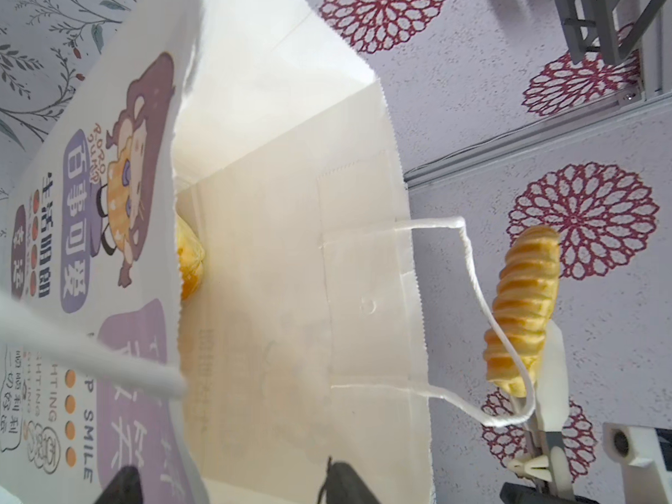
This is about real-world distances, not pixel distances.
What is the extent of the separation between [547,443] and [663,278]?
51.8cm

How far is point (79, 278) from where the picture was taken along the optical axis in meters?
0.149

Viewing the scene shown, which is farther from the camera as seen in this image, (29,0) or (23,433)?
(29,0)

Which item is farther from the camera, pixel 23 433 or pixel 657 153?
pixel 657 153

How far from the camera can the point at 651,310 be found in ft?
2.475

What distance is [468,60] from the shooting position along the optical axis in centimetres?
68.9

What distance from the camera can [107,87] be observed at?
14.3 centimetres

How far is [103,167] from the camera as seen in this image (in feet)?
0.454

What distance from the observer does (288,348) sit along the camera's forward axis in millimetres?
233

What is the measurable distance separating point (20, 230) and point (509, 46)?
71.8 cm

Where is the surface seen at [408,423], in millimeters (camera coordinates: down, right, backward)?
(77, 32, -185)

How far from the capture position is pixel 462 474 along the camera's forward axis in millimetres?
840

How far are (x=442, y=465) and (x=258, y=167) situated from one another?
2.733 ft

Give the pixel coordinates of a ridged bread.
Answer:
(523, 313)

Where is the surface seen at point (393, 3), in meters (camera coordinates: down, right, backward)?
(-0.321, 0.070, -0.566)

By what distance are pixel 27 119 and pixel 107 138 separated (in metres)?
0.251

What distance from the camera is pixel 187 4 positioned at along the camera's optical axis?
0.103 meters

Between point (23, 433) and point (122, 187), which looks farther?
point (23, 433)
